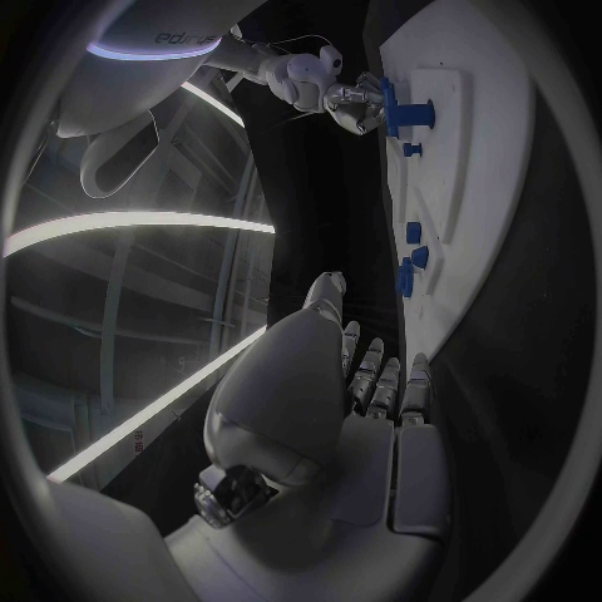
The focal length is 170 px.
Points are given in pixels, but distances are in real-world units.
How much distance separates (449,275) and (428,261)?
0.037 metres

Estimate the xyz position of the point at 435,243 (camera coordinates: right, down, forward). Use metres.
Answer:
(0.122, -0.043, 0.126)

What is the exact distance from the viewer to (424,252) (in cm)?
14.1

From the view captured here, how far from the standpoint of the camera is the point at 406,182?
0.690ft

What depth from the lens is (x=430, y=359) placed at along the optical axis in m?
0.155

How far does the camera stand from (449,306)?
111mm

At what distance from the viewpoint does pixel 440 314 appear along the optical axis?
0.422 feet

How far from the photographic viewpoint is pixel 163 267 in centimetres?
188.0

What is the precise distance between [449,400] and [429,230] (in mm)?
126

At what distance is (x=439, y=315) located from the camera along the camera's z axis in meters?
0.132

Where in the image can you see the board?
(502,188)

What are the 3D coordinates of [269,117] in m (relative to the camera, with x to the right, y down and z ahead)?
(-0.252, -1.091, 0.970)

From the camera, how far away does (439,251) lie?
122 millimetres
